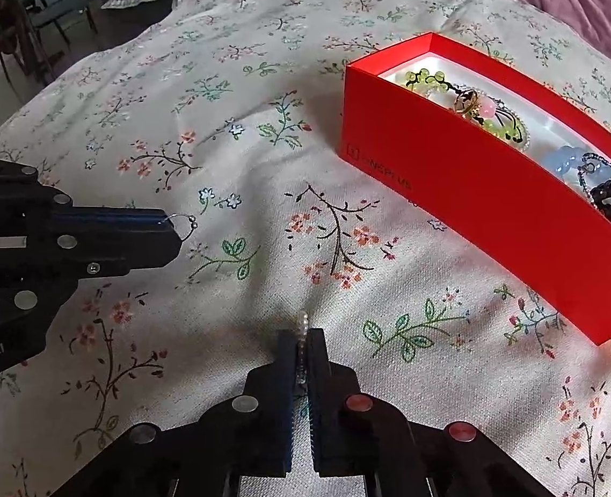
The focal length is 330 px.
[INFO] the spot at pixel x=480, y=411 distance to camera: 10 cm
[INFO] viewer distance to the spot at pixel x=481, y=71: 16 cm
[INFO] range to the spot at pixel x=455, y=246: 14 cm
[INFO] the spot at pixel x=160, y=32 vs the spot at pixel x=216, y=72 farther: the spot at pixel x=160, y=32
[INFO] the spot at pixel x=475, y=243 distance from viewpoint: 14 cm
